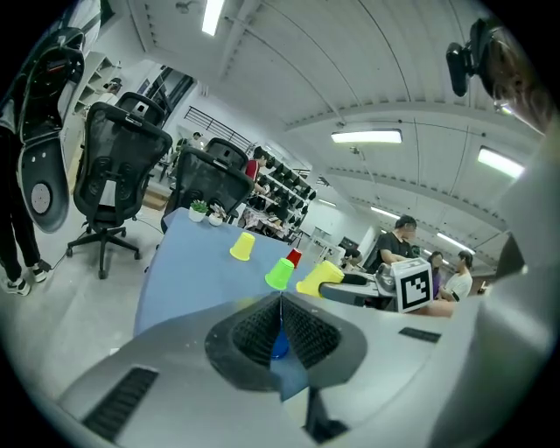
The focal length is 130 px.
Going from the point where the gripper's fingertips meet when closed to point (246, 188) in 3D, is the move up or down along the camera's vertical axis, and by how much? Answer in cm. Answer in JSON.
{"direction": "up", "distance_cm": 31.3}

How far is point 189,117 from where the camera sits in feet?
13.719

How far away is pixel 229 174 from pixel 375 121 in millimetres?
2173

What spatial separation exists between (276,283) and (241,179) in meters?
0.698

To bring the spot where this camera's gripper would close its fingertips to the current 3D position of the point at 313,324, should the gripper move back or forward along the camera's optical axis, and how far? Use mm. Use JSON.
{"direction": "back", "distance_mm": 44}

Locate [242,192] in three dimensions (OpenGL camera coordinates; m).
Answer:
(-0.243, 0.233, -0.884)

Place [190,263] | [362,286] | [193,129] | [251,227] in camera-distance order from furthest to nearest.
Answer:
[193,129]
[251,227]
[190,263]
[362,286]

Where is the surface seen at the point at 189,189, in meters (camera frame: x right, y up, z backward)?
(-0.593, 0.249, -0.776)

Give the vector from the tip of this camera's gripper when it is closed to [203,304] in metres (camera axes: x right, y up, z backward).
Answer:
(-0.141, -0.086, -0.089)

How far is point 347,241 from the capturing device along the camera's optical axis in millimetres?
4722

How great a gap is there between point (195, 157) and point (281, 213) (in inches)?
81.74

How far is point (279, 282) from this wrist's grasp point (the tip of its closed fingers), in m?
0.280

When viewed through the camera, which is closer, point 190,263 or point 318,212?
point 190,263

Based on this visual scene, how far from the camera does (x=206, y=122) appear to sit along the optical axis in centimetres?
457.6

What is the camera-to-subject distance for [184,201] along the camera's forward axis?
2.657ft

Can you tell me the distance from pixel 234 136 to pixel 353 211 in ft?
20.137

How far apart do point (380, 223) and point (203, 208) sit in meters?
6.098

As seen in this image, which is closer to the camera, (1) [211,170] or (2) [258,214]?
(1) [211,170]

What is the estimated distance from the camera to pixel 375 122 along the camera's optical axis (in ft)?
4.468

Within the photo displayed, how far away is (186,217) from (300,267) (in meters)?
0.566

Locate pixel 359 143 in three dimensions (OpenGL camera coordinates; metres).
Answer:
(1.595, 1.624, -2.110)

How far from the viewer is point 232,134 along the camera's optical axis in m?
5.136

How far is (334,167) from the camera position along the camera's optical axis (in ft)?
11.835

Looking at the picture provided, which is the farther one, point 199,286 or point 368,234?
point 368,234

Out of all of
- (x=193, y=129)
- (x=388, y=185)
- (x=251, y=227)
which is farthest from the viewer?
(x=193, y=129)

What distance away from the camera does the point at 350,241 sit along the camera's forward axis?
4710 mm

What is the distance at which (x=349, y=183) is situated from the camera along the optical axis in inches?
149.73
